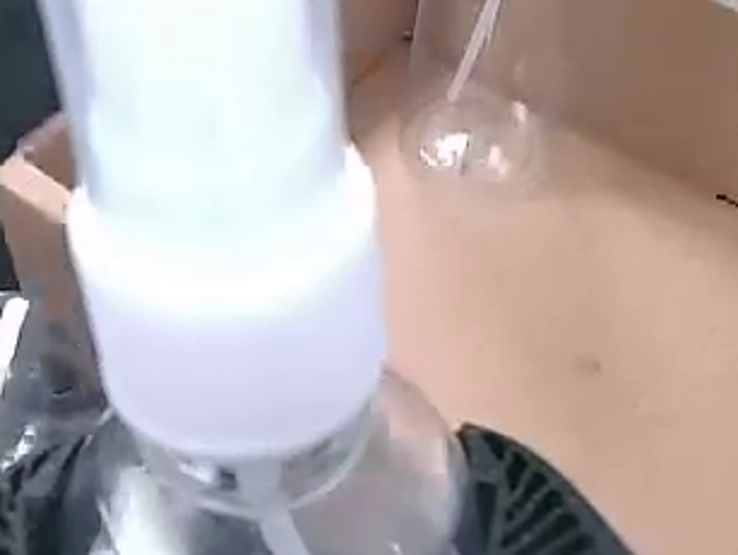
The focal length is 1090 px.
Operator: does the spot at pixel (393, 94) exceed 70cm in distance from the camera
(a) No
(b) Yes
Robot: a
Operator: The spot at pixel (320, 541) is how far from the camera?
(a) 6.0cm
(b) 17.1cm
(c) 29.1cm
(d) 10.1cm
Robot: d
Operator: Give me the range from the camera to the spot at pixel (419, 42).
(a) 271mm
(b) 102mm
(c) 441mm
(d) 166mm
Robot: a
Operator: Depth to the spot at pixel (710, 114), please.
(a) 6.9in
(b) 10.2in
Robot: b
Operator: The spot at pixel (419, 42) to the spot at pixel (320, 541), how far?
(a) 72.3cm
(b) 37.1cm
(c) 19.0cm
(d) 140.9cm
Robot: c
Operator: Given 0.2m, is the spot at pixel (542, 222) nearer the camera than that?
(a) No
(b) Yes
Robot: a
